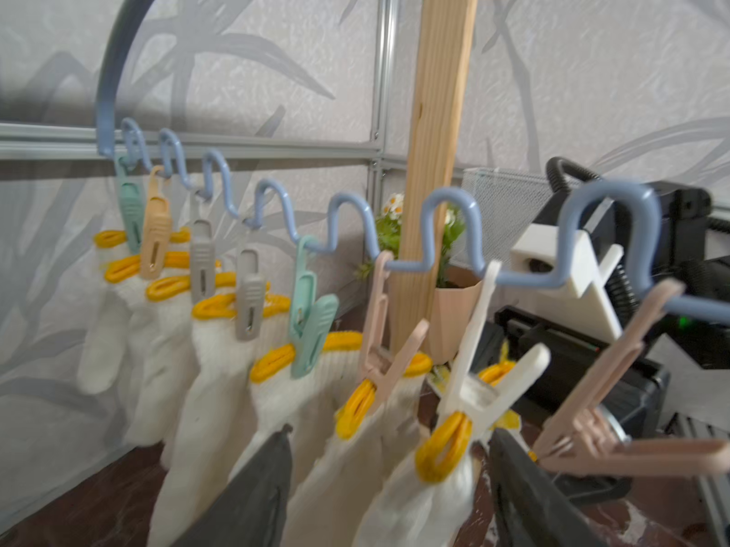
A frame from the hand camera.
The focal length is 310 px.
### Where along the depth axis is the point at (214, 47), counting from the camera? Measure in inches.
~17.5 in

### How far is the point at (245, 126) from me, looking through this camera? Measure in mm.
~512 mm

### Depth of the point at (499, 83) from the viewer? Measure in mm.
~591 mm

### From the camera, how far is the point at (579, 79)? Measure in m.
~0.514 m

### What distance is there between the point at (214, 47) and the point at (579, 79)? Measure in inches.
~23.5 in

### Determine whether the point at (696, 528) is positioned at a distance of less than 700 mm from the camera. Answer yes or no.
Yes

